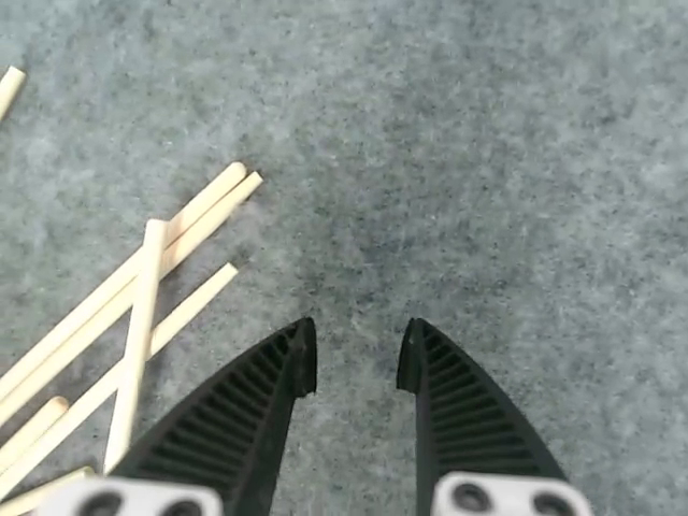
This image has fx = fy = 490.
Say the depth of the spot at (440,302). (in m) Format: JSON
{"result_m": 0.141}
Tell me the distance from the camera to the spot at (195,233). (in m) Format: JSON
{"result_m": 0.144}
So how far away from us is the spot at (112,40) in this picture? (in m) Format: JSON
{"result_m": 0.156}
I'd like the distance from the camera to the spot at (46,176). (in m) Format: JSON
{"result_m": 0.157}
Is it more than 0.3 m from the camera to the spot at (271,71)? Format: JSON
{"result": false}
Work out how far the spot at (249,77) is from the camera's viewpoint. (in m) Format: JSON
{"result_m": 0.150}
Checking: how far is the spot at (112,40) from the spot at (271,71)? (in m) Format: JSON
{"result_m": 0.053}
